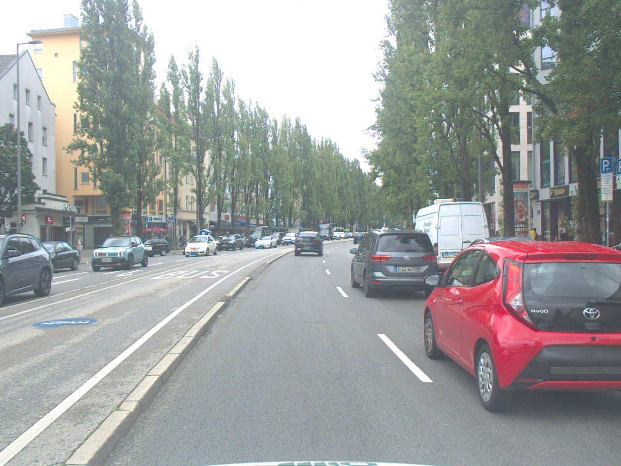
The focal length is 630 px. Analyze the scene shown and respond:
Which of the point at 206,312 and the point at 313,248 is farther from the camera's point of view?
the point at 313,248

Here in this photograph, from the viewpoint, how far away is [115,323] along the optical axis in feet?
31.8

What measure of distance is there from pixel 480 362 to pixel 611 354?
1200 millimetres

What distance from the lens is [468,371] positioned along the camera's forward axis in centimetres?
704

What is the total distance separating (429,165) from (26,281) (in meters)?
25.7

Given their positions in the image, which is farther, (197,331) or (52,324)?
(52,324)

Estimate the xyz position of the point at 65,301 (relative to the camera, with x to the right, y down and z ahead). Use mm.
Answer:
(-5279, 1408, 13392)

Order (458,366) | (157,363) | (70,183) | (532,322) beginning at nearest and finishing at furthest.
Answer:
(532,322) → (157,363) → (458,366) → (70,183)

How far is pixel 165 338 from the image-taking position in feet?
27.1

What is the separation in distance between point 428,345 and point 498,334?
3.31 m

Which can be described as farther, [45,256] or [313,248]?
[313,248]

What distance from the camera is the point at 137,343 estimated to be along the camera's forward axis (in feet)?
26.0

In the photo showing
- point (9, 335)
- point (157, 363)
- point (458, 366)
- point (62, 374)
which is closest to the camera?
point (62, 374)

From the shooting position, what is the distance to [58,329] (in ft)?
29.9

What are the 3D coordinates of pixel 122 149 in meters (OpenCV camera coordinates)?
(-17.33, -7.31, 57.39)

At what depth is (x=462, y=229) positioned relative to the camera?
68.1ft

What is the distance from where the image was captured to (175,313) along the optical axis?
10.9 metres

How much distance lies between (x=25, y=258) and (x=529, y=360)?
44.2 feet

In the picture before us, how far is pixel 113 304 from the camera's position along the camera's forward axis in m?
12.6

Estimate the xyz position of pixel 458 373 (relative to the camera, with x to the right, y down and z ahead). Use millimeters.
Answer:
(1648, 1487, 7024)

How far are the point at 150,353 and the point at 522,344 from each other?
422cm

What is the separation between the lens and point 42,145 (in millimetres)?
67841

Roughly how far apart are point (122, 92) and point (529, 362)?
5867cm
